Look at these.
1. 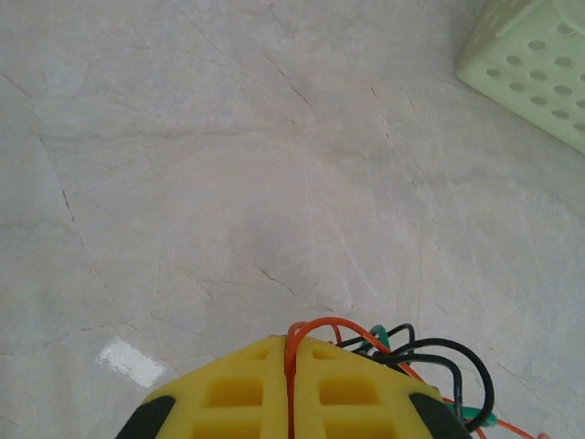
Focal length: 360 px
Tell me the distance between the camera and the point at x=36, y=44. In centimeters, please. 19.3 centimeters
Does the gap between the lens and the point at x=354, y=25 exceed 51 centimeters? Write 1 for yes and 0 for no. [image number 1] 0
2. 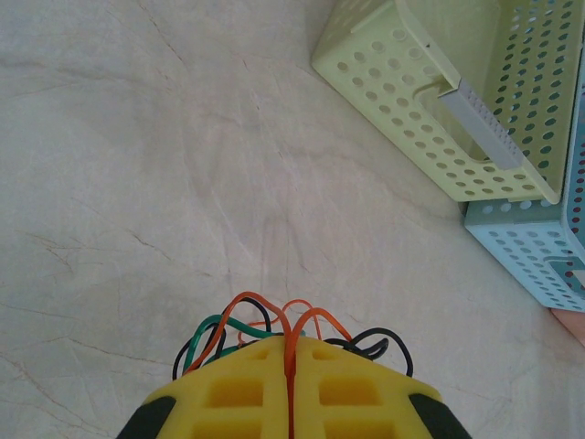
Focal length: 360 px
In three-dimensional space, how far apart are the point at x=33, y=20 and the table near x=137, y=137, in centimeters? 6.5 centimeters
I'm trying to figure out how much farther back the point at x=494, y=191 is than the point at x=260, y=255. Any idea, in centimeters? 7.6 centimeters
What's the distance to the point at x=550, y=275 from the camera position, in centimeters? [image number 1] 21.5 centimeters
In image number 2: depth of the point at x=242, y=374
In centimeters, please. 7.2 centimeters
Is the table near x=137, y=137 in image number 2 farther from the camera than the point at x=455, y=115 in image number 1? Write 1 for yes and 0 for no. 0
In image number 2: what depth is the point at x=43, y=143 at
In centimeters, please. 15.8 centimeters
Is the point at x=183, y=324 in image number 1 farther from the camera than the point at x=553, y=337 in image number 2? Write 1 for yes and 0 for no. 0
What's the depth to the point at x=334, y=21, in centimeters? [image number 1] 21.0 centimeters
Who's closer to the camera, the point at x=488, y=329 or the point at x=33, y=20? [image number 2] The point at x=33, y=20
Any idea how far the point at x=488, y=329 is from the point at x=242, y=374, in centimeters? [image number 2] 35.5 centimeters
